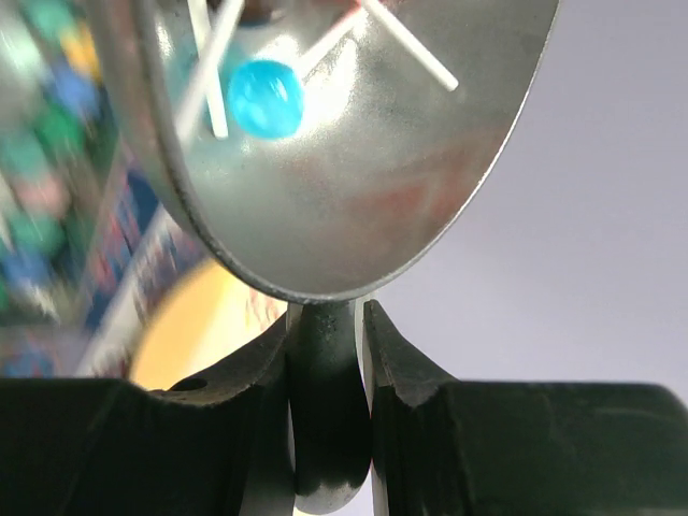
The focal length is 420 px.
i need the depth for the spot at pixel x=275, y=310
45.6 cm
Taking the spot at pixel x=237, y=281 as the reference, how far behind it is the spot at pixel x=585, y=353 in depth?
12.8 cm
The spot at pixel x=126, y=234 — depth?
29.1 cm
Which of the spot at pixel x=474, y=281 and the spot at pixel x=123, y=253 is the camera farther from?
the spot at pixel x=474, y=281
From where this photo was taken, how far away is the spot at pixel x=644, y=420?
3.4 cm
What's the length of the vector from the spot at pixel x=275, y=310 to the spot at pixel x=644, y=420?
43.8 cm
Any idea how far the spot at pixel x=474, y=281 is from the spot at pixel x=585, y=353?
16.0 cm
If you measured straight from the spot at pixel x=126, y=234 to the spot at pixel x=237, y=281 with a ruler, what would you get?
11.8 cm
